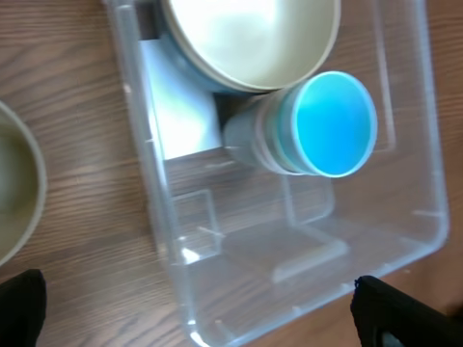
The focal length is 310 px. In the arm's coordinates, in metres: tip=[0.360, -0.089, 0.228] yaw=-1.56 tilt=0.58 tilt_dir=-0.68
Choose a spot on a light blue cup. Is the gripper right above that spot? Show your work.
Light blue cup: pixel (327, 117)
Going straight down, the gripper lands at: (107, 202)
Error right in the picture: about 0.145 m
Error up in the picture: about 0.076 m
Picture right, in the arm's axes = (cos(yaw), sin(yaw)) = (cos(-1.56), sin(-1.56)) = (0.011, -1.000)
Picture up, in the arm's axes = (-sin(yaw), cos(yaw)) = (1.000, 0.011)
Move = error right * picture right + error up * picture up = 0.145 * (0.011, -1.000) + 0.076 * (1.000, 0.011) = (0.078, -0.144) m
Target = tip + move = (0.360, -0.089) + (0.078, -0.144) = (0.438, -0.233) m
Distance to move = sqrt(0.078^2 + (-0.144)^2) = 0.164 m
Lined up (within 0.02 m)? 0.164 >= 0.02, so no
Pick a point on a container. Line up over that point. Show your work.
Container: pixel (271, 237)
Going straight down, the gripper lands at: (107, 202)
Error right in the picture: about 0.195 m
Error up in the picture: about -0.048 m
Picture right, in the arm's axes = (cos(yaw), sin(yaw)) = (cos(-1.56), sin(-1.56)) = (0.011, -1.000)
Picture up, in the arm's axes = (-sin(yaw), cos(yaw)) = (1.000, 0.011)
Move = error right * picture right + error up * picture up = 0.195 * (0.011, -1.000) + (-0.048) * (1.000, 0.011) = (-0.046, -0.196) m
Target = tip + move = (0.360, -0.089) + (-0.046, -0.196) = (0.314, -0.285) m
Distance to move = sqrt((-0.046)^2 + (-0.196)^2) = 0.201 m
Lined up before the move (within 0.02 m)? 0.201 >= 0.02, so no
